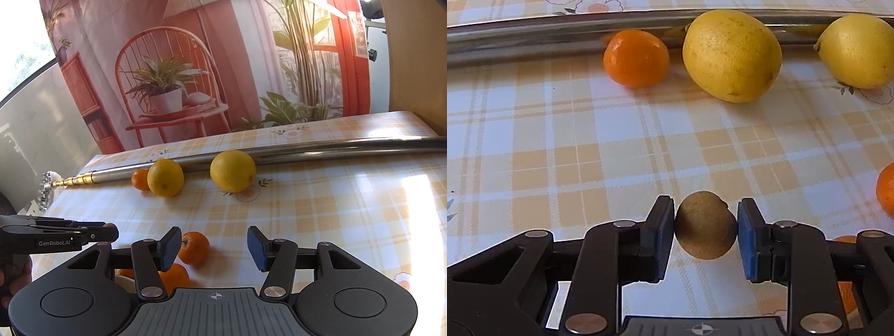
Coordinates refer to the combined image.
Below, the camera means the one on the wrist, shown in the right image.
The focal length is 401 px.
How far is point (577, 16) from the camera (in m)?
0.250
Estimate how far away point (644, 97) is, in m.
0.245
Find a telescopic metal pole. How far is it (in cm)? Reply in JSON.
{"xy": [497, 44], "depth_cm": 23.4}
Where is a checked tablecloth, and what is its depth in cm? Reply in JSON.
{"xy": [524, 155], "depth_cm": 20.0}
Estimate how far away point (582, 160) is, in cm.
20.5
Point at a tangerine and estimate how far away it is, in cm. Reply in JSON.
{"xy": [635, 58], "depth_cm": 23.3}
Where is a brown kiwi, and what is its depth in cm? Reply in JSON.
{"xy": [704, 223], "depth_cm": 13.2}
